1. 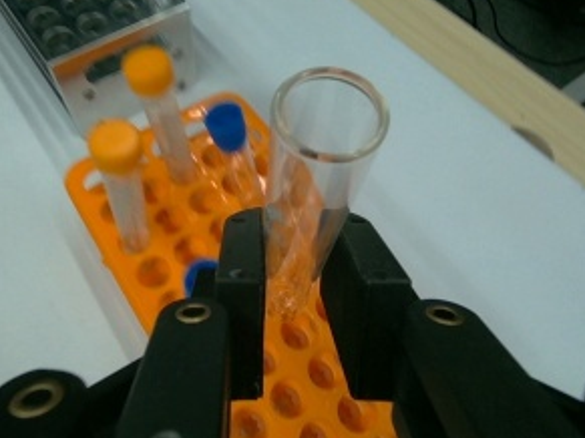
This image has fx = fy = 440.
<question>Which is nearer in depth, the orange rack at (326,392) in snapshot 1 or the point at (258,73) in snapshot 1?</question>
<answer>The orange rack at (326,392) in snapshot 1</answer>
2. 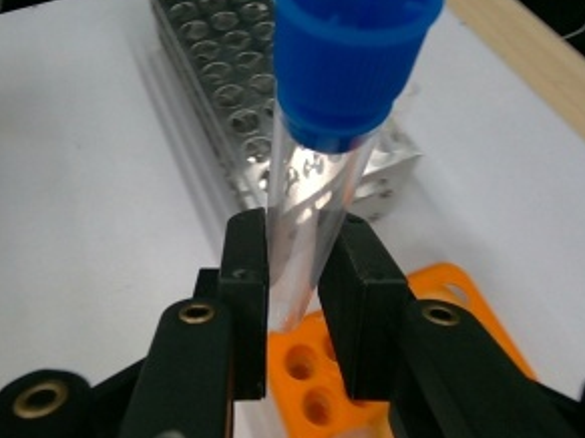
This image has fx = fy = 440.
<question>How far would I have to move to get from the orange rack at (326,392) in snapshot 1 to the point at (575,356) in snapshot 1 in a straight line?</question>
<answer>Around 0.171 m</answer>
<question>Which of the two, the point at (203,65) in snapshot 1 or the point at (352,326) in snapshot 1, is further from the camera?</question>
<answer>The point at (203,65) in snapshot 1</answer>
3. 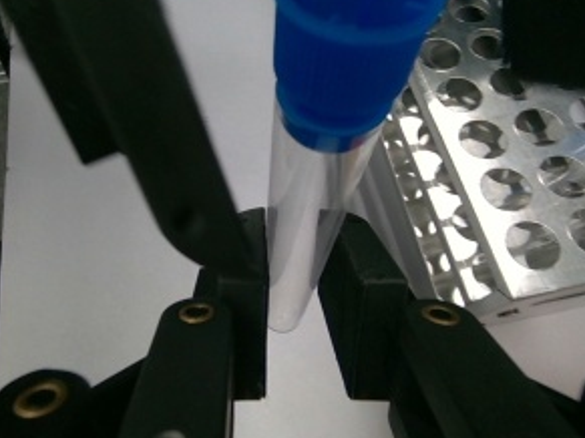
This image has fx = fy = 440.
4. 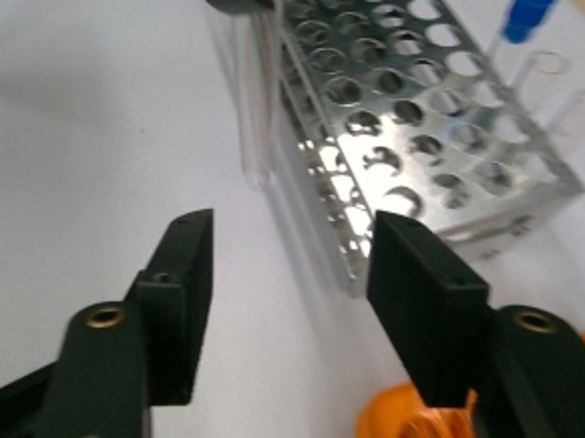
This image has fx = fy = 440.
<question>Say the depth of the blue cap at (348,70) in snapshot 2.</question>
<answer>Around 0.042 m</answer>
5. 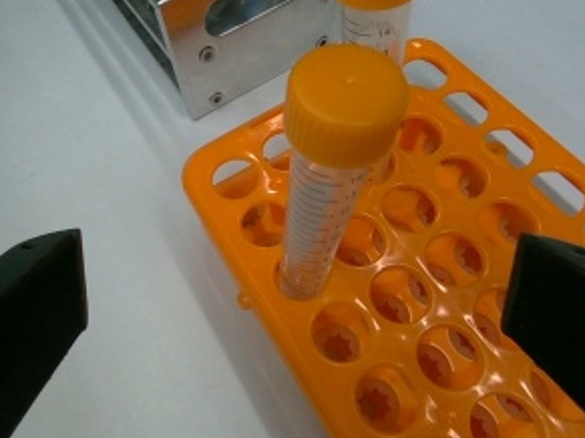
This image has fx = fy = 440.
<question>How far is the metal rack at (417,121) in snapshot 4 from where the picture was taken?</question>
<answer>Around 0.228 m</answer>
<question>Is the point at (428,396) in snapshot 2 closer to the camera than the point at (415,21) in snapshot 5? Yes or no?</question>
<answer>Yes</answer>
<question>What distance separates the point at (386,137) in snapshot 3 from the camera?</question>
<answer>Around 0.251 m</answer>
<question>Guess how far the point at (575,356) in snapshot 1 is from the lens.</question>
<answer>Around 0.282 m</answer>
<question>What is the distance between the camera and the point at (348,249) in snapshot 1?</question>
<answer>Around 0.083 m</answer>
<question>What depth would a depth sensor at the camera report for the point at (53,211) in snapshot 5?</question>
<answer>Around 0.213 m</answer>
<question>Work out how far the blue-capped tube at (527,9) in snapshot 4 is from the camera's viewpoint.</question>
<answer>Around 0.196 m</answer>
